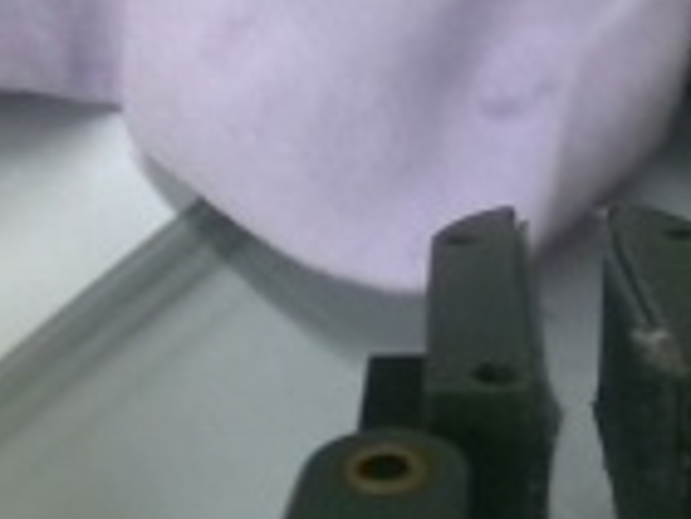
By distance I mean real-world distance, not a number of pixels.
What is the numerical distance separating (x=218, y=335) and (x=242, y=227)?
0.019m

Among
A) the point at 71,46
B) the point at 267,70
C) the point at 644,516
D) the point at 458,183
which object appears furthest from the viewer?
the point at 71,46

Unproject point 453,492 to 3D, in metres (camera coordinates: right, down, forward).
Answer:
(0.007, 0.014, 0.065)

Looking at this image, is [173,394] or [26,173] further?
[26,173]

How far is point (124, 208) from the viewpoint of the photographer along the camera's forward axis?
0.179m

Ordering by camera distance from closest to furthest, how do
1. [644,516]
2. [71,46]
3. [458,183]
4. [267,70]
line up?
[644,516]
[458,183]
[267,70]
[71,46]

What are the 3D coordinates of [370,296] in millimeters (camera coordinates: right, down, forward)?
(4, 5, 153)

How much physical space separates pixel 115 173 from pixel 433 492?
0.426ft

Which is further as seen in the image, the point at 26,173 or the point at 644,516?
the point at 26,173

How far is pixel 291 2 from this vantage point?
16.0 centimetres

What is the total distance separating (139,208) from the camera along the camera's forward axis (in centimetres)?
17.8

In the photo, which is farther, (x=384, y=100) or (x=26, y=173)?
(x=26, y=173)

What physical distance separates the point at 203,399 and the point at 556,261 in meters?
0.053

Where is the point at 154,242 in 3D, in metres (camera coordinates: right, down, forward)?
(-0.029, -0.003, 0.171)

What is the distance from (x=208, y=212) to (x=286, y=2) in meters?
0.035

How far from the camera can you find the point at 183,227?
0.562 ft

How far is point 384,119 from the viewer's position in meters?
0.142

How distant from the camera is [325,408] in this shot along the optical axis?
0.145 m

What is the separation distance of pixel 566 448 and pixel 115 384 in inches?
2.73

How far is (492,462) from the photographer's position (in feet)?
0.246

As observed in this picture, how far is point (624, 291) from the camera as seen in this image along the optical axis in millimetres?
86

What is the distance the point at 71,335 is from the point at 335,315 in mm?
42

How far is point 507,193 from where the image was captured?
4.89 inches
